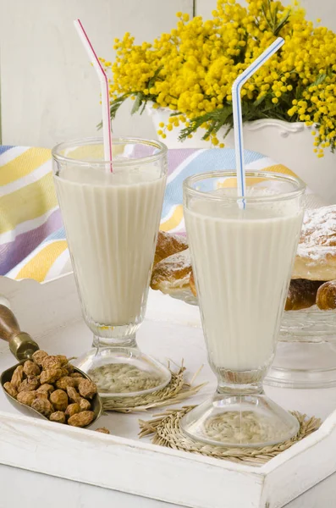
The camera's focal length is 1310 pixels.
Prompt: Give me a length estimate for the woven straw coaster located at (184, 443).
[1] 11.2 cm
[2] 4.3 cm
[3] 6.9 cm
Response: [1]

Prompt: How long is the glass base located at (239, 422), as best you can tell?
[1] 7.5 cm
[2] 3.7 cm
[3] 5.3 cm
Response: [1]

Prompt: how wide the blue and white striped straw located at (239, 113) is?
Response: 0.4 cm

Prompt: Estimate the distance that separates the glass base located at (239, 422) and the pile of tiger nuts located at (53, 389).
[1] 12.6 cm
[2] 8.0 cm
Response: [1]

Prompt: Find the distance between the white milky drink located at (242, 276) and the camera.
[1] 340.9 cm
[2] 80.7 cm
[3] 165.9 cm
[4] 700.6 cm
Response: [2]

